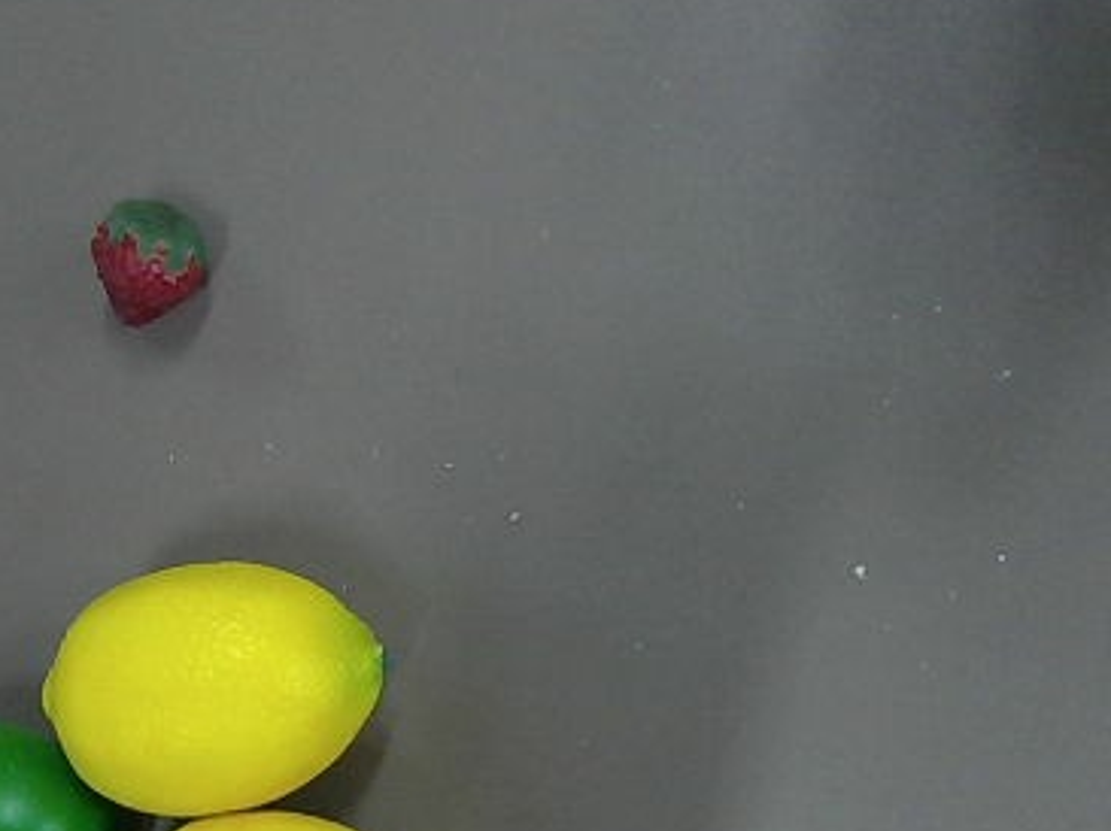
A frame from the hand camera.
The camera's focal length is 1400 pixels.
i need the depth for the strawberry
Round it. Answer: 16 in.
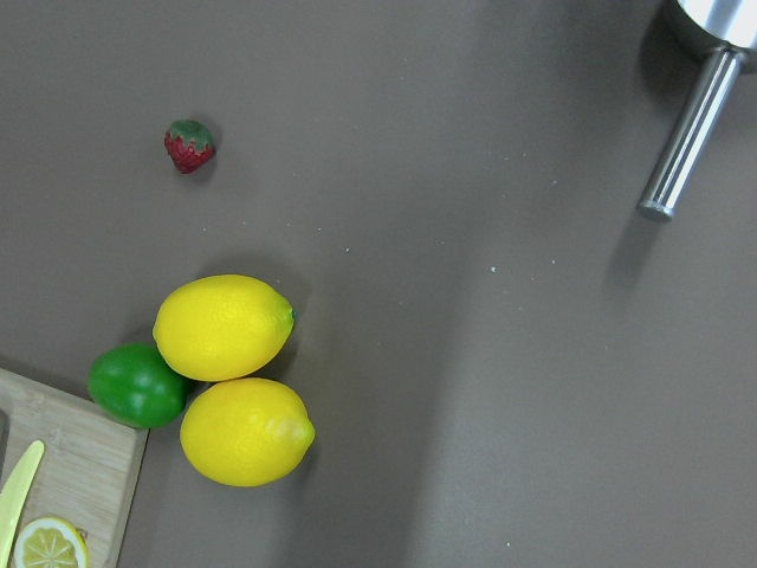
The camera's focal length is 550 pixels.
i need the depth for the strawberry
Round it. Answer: 14 in.
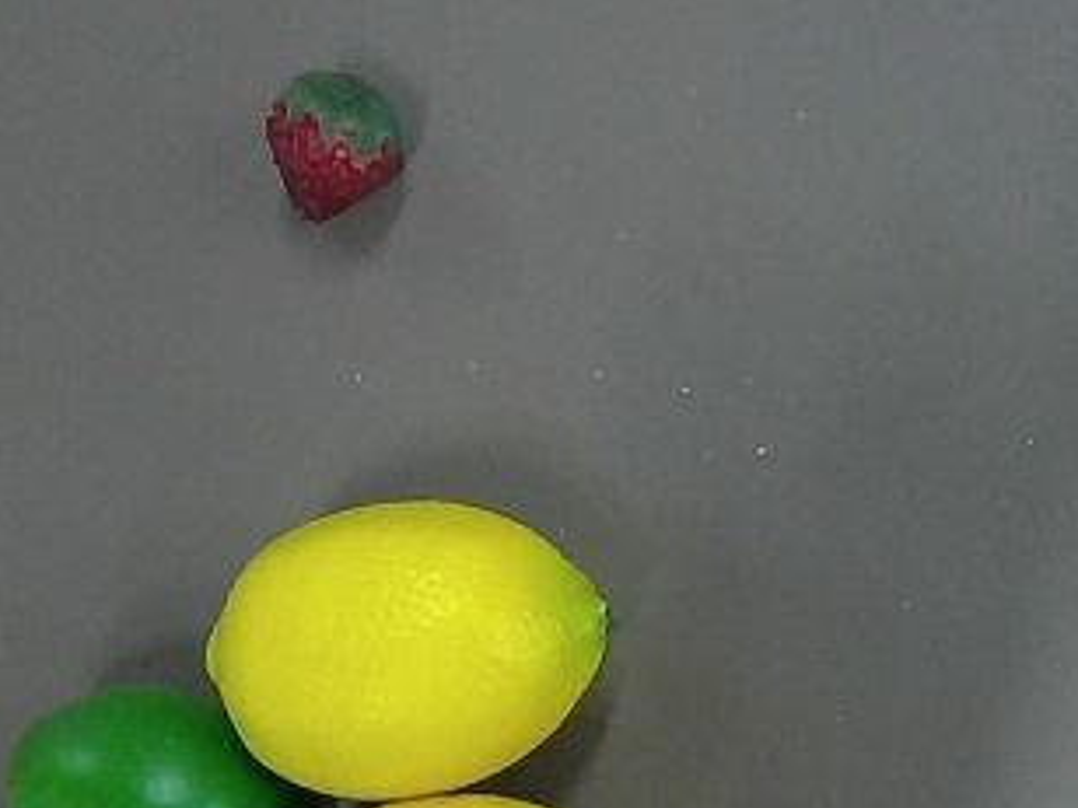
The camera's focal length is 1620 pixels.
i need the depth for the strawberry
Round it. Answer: 15 in.
